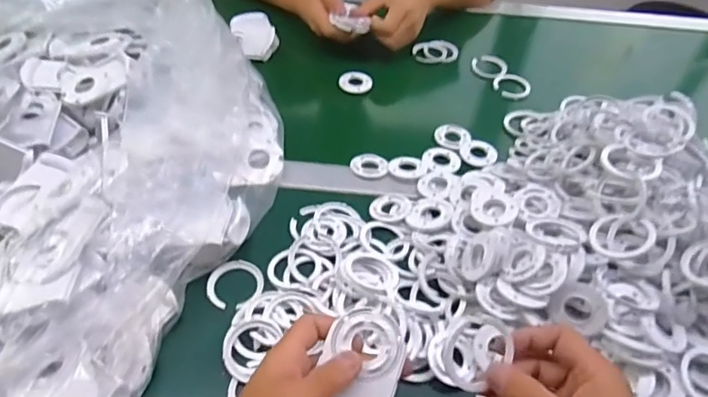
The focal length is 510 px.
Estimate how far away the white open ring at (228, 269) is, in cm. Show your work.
Edges: (206, 295), (262, 272)
Real size ~ 5.7 cm
Apparent size = sqrt((262 - 206)**2 + (295 - 272)**2) = 61 px
Distance from the camera = focal length * real size / apparent size = 510 * 5.7 / 61 = 47.7 cm
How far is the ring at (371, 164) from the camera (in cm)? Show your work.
Edges: (349, 165), (388, 165)
Real size ~ 4.6 cm
Apparent size = 388 - 349 = 39 px
Distance from the camera = focal length * real size / apparent size = 510 * 4.6 / 39 = 60.2 cm
